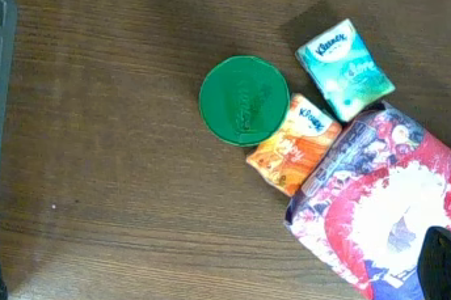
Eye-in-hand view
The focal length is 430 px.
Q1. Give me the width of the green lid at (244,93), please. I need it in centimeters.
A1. 6.5

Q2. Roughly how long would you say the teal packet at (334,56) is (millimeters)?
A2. 72

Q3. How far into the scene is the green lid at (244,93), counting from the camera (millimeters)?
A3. 310

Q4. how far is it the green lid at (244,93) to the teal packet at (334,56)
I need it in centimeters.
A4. 10.1

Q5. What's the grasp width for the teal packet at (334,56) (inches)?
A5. 2.0

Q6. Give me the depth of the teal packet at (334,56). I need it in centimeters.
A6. 36.1

